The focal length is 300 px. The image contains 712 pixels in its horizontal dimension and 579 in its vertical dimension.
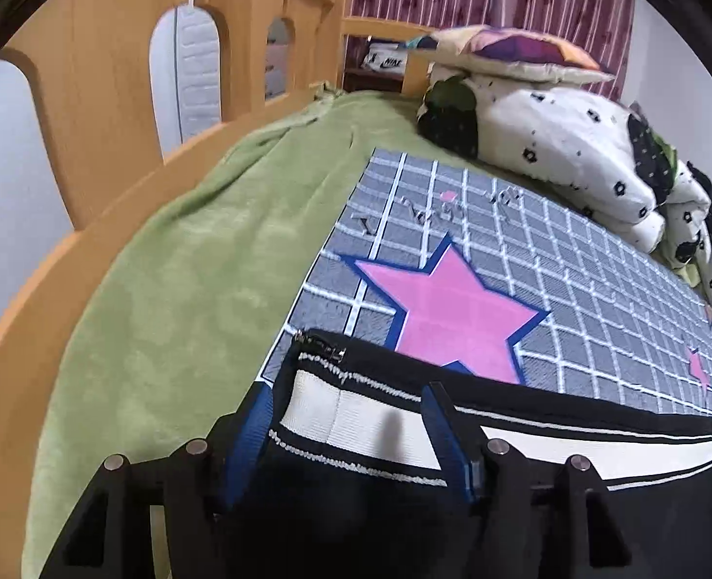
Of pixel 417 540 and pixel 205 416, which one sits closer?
pixel 417 540

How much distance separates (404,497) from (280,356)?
103 mm

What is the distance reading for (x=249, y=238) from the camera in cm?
23.8

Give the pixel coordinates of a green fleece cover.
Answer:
(180, 274)

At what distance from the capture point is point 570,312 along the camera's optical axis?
23.8 centimetres

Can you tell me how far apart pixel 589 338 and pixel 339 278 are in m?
0.24

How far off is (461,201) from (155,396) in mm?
352

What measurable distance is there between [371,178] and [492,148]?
0.842 ft

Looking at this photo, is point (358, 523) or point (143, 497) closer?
point (143, 497)

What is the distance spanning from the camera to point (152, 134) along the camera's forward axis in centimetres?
19.2

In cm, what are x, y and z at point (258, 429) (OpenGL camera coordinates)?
(-3.3, -4.8, -9.2)

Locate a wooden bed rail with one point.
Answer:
[82,132]

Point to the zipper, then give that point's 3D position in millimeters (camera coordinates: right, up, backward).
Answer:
(318, 345), at (-18, -28, -146)

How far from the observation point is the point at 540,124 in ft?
1.14

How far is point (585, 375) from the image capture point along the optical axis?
0.618 ft

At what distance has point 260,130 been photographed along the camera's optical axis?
37.3 cm

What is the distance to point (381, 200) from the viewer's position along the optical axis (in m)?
0.30

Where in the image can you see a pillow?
(511,52)

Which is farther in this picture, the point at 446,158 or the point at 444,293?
the point at 446,158

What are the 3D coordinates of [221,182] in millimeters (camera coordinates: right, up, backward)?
(-138, 113, -277)

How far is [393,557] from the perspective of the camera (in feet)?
0.29
